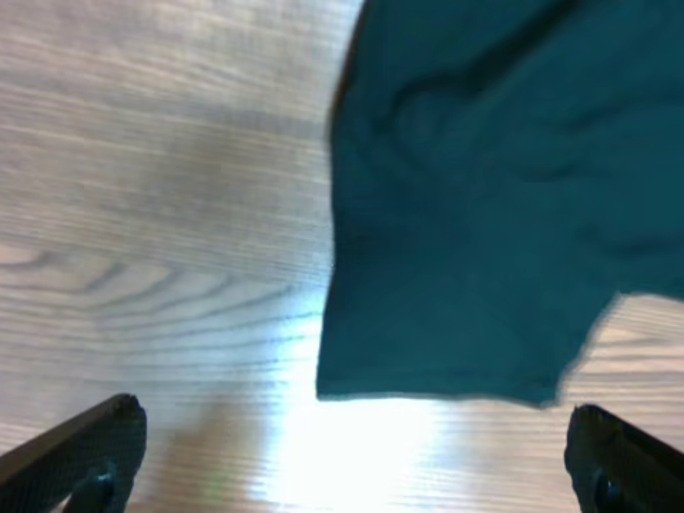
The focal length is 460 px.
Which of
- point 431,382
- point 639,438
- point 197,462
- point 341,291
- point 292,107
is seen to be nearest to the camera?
point 639,438

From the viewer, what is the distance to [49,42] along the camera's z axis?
219mm

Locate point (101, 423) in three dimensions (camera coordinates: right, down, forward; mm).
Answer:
(-42, 29, 81)

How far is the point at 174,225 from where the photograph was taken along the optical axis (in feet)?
0.823

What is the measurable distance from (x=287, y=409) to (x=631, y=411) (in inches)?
8.99

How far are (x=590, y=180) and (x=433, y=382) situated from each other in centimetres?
14.8

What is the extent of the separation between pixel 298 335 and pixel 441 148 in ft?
0.437

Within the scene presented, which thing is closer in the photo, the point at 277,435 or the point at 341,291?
the point at 341,291

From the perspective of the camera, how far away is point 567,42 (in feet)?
0.720

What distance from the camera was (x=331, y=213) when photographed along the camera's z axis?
0.249 m

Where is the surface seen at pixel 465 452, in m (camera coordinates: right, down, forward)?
(0.083, 0.133, 0.309)

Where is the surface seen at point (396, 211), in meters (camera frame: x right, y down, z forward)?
(0.029, -0.024, 0.247)

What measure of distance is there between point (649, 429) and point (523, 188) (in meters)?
0.200

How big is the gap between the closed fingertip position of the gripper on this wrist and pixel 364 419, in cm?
21.4

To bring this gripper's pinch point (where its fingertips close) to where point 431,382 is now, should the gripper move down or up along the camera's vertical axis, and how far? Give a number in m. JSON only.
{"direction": "down", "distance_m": 0.045}

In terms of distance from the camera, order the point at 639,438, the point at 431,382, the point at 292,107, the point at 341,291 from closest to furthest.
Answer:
the point at 639,438 → the point at 292,107 → the point at 341,291 → the point at 431,382

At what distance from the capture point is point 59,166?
23.9 centimetres

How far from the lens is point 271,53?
221 millimetres

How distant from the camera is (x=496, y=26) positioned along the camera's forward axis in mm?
216

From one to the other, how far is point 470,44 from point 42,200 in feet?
0.757

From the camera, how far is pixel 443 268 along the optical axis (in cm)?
25.9

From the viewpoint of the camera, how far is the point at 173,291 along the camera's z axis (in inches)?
10.39

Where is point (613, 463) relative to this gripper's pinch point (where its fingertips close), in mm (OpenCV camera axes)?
(44, 2, -18)

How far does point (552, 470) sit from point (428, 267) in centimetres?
18.4

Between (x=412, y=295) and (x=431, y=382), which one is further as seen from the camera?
(x=431, y=382)

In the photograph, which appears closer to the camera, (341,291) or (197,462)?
(341,291)

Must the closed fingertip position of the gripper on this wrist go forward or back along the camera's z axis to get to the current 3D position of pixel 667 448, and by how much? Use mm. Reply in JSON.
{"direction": "back", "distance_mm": 25}
